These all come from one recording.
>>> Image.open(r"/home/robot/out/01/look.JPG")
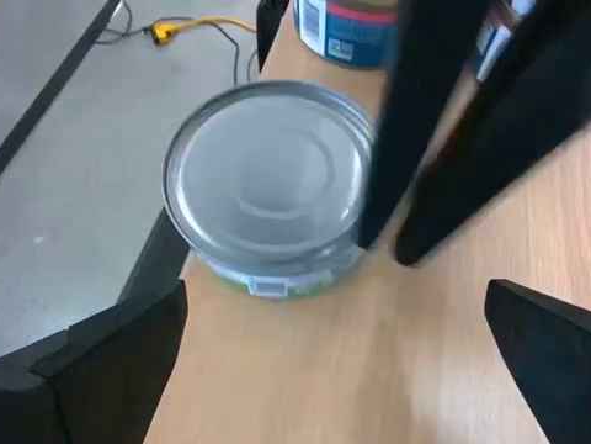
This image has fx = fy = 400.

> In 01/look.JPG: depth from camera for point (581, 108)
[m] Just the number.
0.051
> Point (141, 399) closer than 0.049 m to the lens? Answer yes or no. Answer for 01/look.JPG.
no
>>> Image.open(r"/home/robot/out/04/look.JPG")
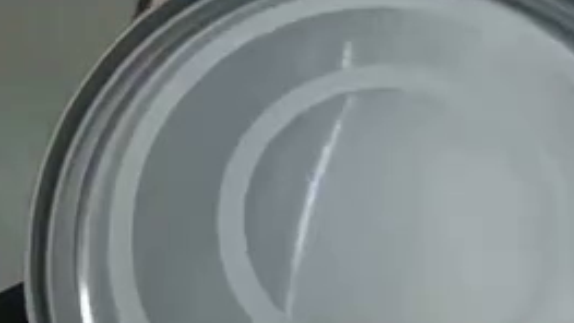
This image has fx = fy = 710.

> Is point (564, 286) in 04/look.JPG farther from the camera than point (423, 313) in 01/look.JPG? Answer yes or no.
no
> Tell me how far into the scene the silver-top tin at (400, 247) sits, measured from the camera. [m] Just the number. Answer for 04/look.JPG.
0.083
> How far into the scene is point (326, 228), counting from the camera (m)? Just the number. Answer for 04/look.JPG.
0.084
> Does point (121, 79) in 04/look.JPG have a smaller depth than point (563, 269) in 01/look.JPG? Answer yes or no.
yes
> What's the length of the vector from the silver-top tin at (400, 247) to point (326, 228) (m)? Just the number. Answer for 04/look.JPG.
0.009
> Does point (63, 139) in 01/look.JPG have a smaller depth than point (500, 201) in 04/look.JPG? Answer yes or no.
no
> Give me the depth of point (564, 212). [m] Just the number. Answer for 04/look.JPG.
0.081
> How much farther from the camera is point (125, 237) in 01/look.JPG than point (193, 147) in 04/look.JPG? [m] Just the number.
1.135
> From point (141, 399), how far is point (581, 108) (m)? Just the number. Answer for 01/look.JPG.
0.092
